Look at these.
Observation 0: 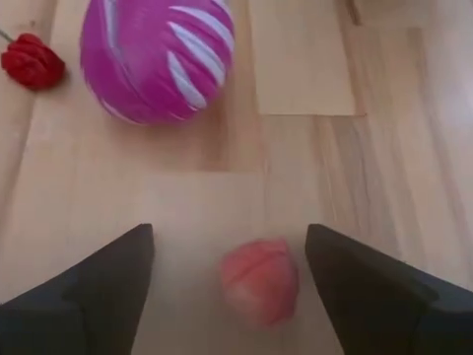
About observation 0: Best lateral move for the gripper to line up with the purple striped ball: left.
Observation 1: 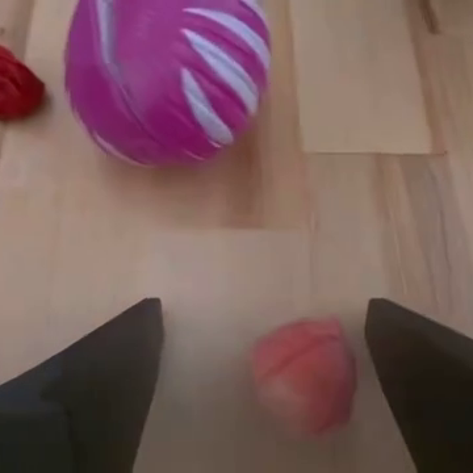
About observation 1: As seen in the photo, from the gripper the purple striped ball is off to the left.
